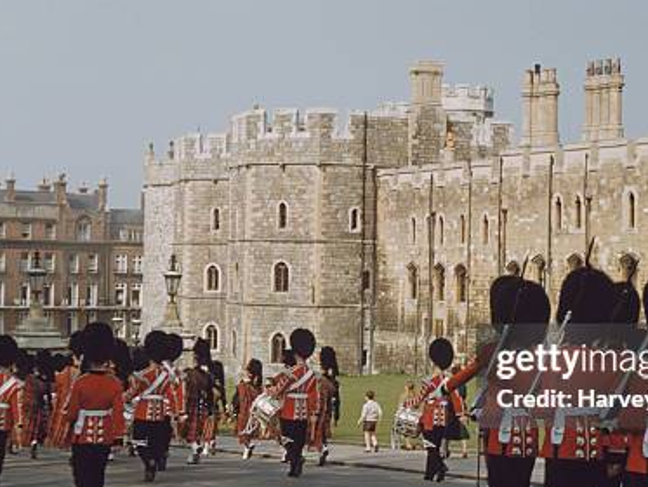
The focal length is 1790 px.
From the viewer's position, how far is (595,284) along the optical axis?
45.8 feet

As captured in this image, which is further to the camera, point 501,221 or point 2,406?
point 501,221

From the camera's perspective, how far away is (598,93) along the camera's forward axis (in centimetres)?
5483

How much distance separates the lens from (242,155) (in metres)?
66.5

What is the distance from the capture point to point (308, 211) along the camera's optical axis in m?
64.6

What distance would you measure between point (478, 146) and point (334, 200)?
5.78 m

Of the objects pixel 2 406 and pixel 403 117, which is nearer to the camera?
pixel 2 406

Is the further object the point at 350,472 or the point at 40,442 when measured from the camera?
the point at 40,442

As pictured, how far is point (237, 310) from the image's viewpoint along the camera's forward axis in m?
67.5

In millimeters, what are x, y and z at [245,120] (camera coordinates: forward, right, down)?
(66535, -2900, -4547)

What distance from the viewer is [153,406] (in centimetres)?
2209

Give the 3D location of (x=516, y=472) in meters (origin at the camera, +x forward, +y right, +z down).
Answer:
(14.23, 1.54, 1.82)

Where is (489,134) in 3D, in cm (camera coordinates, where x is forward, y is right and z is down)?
(6575, 608, -400)

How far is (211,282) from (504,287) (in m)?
57.5

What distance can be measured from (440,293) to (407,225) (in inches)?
118

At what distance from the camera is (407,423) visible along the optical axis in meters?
27.5

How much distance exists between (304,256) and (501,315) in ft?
164

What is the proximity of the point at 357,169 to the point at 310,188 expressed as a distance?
1868mm

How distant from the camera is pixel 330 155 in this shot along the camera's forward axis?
64.4m

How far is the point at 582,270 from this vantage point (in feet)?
46.7

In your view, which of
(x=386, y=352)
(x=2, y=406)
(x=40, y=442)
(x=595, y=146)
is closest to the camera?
(x=2, y=406)

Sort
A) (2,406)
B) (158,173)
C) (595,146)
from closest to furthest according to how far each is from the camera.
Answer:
(2,406), (595,146), (158,173)

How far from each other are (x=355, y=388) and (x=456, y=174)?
9519 millimetres
